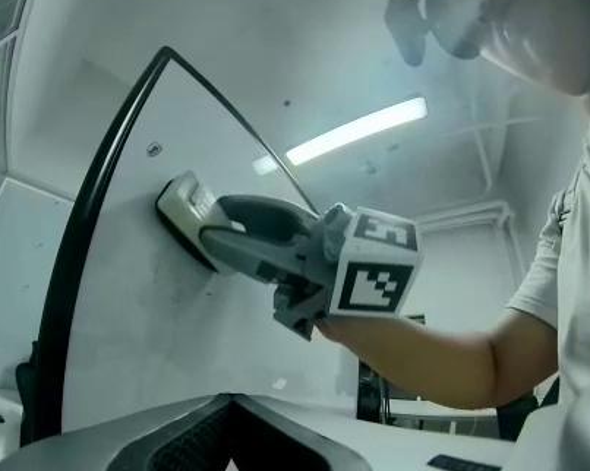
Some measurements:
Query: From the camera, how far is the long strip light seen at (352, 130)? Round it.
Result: approximately 6 feet
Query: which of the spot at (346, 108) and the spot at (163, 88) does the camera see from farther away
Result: the spot at (346, 108)
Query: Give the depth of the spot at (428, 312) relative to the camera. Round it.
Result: approximately 9 feet
